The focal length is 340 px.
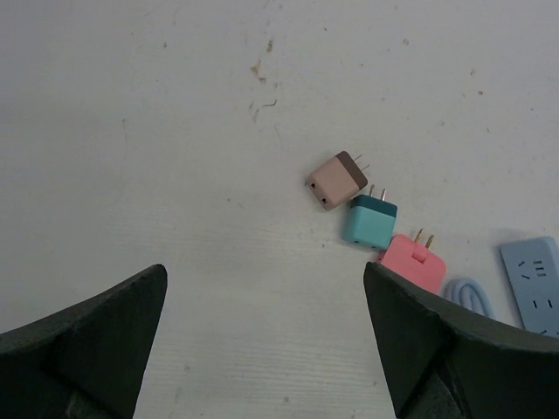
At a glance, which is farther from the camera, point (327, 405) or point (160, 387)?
point (327, 405)

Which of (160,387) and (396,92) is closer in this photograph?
(160,387)

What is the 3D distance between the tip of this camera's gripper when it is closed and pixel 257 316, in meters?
0.18

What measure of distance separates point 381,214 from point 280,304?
12.6 cm

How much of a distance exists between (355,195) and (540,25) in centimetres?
35.7

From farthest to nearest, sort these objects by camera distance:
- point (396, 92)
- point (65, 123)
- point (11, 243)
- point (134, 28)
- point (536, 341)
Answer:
1. point (396, 92)
2. point (134, 28)
3. point (65, 123)
4. point (11, 243)
5. point (536, 341)

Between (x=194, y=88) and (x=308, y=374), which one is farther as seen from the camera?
(x=194, y=88)

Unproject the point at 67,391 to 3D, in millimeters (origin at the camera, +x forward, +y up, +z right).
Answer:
(78, -41, -50)

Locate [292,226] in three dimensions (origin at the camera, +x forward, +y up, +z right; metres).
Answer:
(0.330, -0.014, 0.007)

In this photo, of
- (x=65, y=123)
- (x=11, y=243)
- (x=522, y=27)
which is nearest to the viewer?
(x=11, y=243)

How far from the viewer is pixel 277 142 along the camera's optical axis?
34.3 centimetres

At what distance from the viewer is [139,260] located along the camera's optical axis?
0.30 m

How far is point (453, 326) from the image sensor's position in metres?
0.08

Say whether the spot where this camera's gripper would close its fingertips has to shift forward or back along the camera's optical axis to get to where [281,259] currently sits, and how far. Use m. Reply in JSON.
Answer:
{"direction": "forward", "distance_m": 0.175}

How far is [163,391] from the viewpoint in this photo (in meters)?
0.28

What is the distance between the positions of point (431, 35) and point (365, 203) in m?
0.24

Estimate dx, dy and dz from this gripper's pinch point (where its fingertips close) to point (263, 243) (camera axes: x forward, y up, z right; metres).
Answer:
(0.174, -0.005, -0.012)

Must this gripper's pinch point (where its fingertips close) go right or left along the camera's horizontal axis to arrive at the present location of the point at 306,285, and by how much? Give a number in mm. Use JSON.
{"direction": "right", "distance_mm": 28}

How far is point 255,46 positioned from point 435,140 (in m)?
0.22

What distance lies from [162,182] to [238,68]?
5.57 inches

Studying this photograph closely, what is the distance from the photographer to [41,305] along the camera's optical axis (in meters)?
0.28

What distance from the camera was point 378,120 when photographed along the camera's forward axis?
0.37 m

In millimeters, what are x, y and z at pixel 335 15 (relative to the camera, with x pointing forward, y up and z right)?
(385, 225, 58)

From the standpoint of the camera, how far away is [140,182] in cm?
31.2

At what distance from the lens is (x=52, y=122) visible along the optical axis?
308 millimetres

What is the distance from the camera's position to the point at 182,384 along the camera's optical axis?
0.947 feet

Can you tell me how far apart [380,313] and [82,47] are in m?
0.36
